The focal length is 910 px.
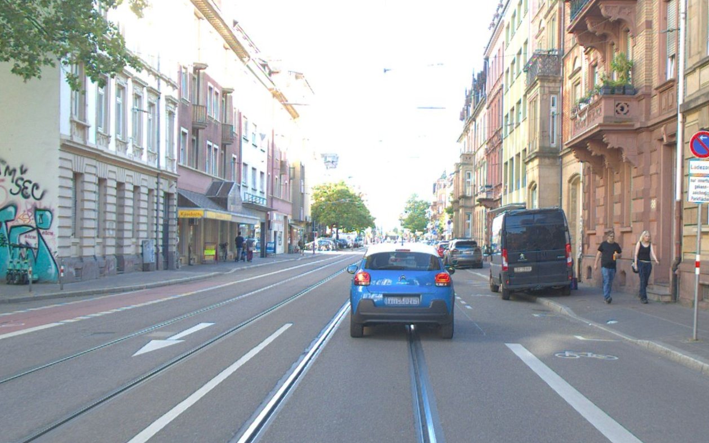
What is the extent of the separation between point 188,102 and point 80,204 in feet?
54.0

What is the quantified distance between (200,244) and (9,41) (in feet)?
87.6

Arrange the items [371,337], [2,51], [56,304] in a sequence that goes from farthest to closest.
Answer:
[2,51]
[56,304]
[371,337]

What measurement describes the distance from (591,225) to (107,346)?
76.4ft

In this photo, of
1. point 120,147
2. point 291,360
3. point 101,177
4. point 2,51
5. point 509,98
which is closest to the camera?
point 291,360

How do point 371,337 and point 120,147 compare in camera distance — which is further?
point 120,147

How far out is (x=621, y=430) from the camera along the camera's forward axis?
746 centimetres

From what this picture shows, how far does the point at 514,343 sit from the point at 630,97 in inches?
539

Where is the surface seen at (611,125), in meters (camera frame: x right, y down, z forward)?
(7.26, -2.58, 25.37)

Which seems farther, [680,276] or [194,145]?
[194,145]

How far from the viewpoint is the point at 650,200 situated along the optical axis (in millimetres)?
24813

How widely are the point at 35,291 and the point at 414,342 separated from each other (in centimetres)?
1593

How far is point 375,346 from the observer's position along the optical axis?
13337 mm

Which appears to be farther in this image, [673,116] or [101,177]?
[101,177]

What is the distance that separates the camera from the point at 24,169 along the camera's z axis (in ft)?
97.9

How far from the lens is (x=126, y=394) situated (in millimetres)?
9163

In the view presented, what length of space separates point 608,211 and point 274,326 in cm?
1656

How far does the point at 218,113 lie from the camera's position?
56187mm

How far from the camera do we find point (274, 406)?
28.5 ft

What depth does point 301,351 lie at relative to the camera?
41.8ft

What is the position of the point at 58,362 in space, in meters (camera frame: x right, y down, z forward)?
(-3.69, 1.69, 11.63)

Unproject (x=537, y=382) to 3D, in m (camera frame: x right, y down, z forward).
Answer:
(2.08, 1.73, 10.17)

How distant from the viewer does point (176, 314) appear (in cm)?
1898
